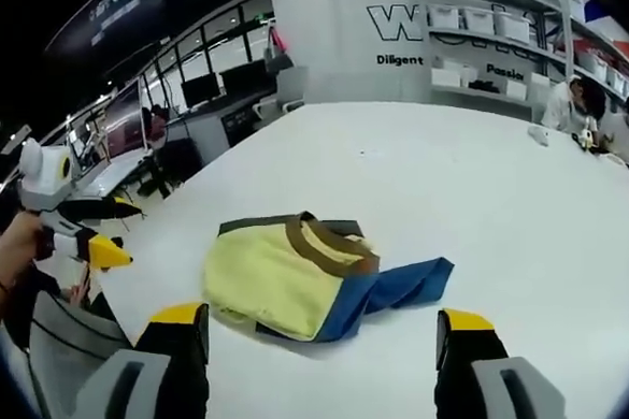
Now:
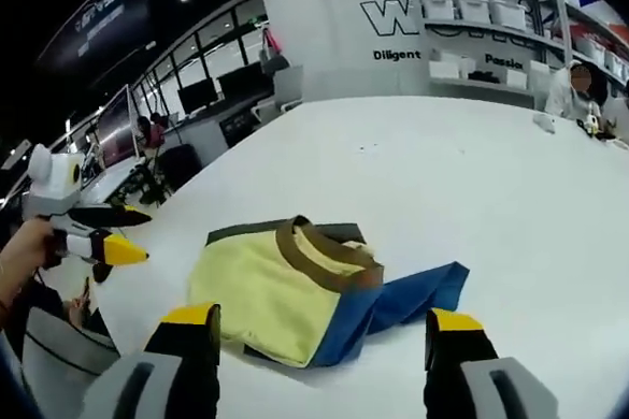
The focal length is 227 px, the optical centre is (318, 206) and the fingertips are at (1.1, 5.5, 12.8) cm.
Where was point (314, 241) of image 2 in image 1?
[319, 234]
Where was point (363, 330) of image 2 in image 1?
[361, 310]
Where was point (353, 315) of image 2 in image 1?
[353, 297]
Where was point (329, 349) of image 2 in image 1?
[332, 326]
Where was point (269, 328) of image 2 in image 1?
[281, 307]
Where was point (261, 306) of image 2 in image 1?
[274, 288]
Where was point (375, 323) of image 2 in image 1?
[371, 305]
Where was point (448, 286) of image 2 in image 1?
[435, 277]
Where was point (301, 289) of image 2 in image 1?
[308, 274]
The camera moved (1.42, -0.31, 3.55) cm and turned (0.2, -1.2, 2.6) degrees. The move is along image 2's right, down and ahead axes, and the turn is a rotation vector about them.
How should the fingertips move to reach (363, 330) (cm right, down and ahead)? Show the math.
Match in image 1: (361, 310)
Lens distortion: too large to triangulate
Estimated depth: about 17.0 cm
Right of the camera: about 3.9 cm
Down from the camera: about 10.5 cm
Offset = (right, down, depth) - fingertips = (3.9, 10.5, 17.0) - (1.1, 5.5, 12.8) = (2.8, 5.0, 4.2) cm
Is that point where the fingertips would close? no
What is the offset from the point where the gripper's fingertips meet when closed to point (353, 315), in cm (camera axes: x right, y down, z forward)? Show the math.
Match in image 1: (353, 297)
Lens distortion: too large to triangulate
Estimated depth: about 17.2 cm
Right of the camera: about 2.9 cm
Down from the camera: about 9.0 cm
Offset = (right, down, depth) - fingertips = (2.9, 9.0, 17.2) - (1.1, 5.5, 12.8) = (1.8, 3.5, 4.4) cm
Is that point where the fingertips would close? no
